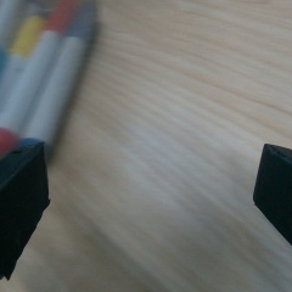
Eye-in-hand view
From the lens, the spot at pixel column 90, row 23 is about 191 millimetres away.
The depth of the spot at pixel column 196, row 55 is 181 millimetres.
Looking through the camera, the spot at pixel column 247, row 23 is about 198 millimetres away.
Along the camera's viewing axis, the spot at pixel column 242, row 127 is 147 millimetres out.
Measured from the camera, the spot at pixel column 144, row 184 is 130 millimetres away.
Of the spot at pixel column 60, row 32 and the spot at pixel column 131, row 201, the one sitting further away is the spot at pixel column 60, row 32.
